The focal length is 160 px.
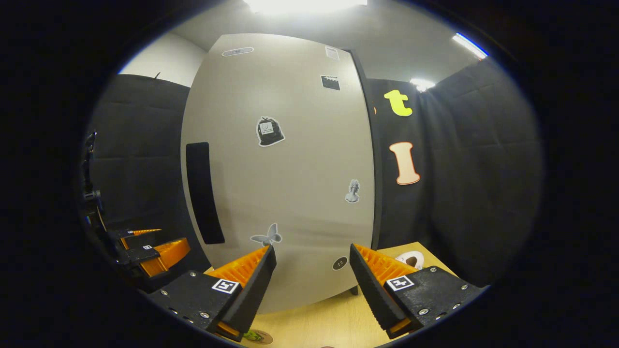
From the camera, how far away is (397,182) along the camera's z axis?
2.748 ft

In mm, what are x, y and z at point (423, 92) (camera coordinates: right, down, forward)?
(925, -789, 813)

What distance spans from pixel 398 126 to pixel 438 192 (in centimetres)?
57.0

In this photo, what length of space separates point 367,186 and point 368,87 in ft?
0.857

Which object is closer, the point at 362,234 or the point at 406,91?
the point at 362,234

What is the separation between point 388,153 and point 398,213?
425 mm

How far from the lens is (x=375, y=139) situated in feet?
0.998

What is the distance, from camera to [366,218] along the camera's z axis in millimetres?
307

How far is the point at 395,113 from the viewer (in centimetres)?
90.4

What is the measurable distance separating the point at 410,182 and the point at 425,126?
50.8cm

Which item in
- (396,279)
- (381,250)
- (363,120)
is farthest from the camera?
(381,250)

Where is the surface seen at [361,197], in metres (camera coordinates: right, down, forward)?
(0.103, 0.045, 0.296)

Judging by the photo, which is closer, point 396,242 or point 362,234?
point 362,234

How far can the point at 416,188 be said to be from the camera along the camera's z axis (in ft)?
2.649

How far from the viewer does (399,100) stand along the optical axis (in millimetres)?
903

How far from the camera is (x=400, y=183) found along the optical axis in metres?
0.833

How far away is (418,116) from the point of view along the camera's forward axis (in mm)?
861
